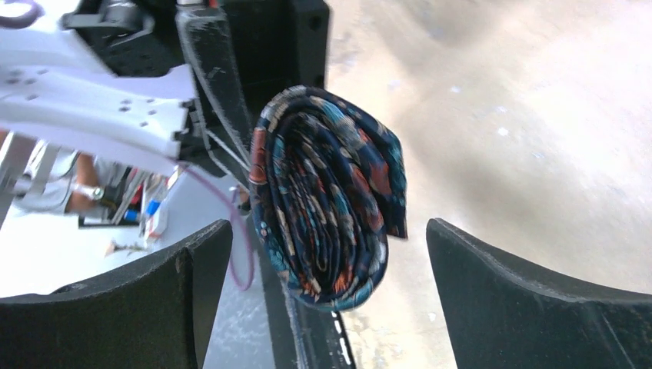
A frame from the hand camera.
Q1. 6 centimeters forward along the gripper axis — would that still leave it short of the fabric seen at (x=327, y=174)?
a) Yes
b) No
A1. b

